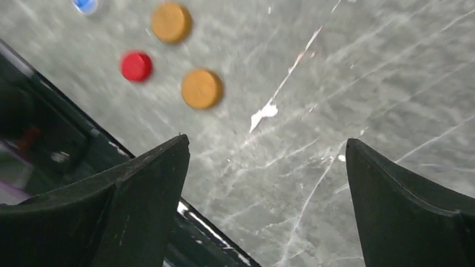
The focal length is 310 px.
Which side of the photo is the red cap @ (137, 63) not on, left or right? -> right
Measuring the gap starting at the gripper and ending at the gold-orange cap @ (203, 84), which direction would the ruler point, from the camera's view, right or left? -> left
